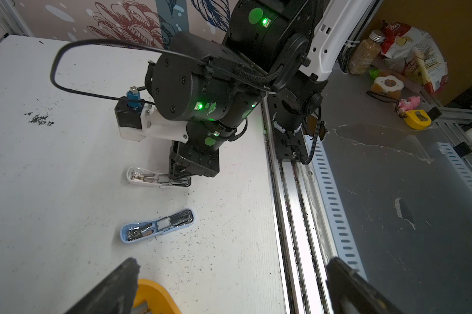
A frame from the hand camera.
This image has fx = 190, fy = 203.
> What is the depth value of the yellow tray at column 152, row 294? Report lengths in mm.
Approx. 242 mm
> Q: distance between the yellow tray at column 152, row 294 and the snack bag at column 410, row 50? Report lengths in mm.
Approx. 829 mm
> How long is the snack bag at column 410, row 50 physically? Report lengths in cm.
Approx. 19.8 cm
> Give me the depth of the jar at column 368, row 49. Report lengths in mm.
Approx. 576 mm
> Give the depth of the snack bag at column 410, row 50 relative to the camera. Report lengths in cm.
Approx. 55.8 cm
